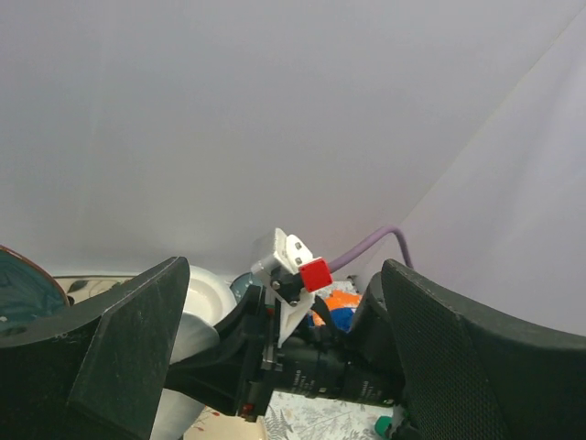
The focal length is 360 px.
depth of the point at (x=154, y=48)
Report lengths in inches.
Roughly 21.1 inches.
Where along the depth axis is the point at (x=494, y=157), counting from the camera? Report lengths in inches.
33.1 inches from the camera.
Which is further off, the point at (x=216, y=245) or the point at (x=183, y=33)?
I'd go with the point at (x=216, y=245).
Is the point at (x=338, y=211) in front of the point at (x=183, y=177), as seen from the camera? Write 1 for yes and 0 for no.
0
What is the depth value of the point at (x=449, y=297)? Report lengths in inches.
It's 3.9 inches away.
